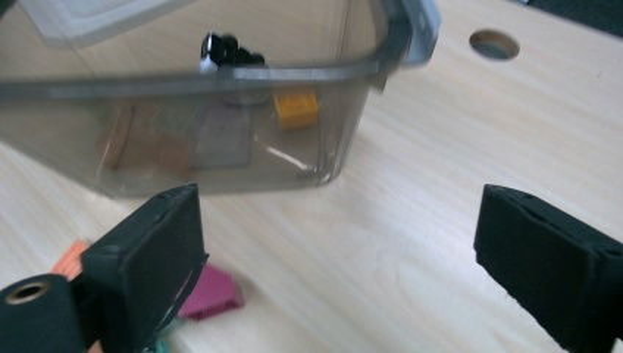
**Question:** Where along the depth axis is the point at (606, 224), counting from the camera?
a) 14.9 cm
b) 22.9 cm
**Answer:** b

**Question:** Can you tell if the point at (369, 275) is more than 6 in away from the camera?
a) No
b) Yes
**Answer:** b

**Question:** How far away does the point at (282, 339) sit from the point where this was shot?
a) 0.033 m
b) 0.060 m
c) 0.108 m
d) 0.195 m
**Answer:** d

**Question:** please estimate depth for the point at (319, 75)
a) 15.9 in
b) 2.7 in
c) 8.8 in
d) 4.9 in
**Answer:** d

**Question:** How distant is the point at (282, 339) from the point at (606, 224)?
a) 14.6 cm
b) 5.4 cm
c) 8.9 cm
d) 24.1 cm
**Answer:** d

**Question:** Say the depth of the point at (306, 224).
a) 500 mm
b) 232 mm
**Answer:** b

